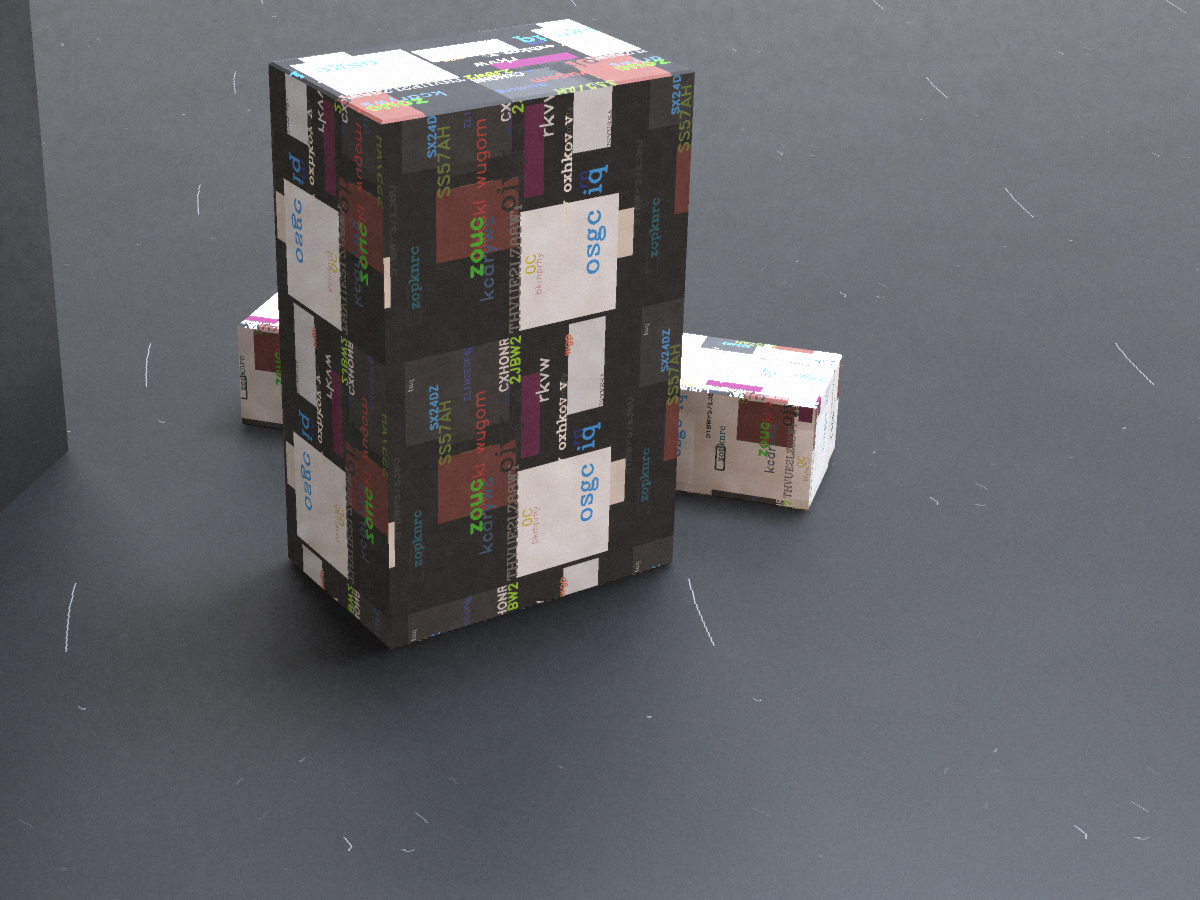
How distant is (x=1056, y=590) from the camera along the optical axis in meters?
0.682

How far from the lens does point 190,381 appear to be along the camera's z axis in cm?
80.9

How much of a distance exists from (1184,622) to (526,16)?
0.742 m

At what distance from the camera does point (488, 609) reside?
654 mm

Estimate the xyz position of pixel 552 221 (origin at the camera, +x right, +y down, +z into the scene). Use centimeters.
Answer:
(-1.3, -6.4, 61.3)

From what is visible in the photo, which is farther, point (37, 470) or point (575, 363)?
point (37, 470)

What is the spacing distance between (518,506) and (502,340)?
0.055 m

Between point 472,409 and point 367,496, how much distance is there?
4.0 centimetres

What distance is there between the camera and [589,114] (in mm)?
607

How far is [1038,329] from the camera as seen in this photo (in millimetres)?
877

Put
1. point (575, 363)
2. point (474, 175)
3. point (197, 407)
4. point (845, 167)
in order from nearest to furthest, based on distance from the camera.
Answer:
point (474, 175) → point (575, 363) → point (197, 407) → point (845, 167)

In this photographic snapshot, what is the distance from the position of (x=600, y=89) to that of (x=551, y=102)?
0.016 m

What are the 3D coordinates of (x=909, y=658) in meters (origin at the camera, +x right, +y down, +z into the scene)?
(0.091, 0.061, 0.643)

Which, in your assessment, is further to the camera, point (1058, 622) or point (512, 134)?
point (1058, 622)

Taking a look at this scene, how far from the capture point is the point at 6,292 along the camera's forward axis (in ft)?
2.284

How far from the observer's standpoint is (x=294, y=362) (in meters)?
0.649

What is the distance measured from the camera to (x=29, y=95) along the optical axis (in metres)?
0.695
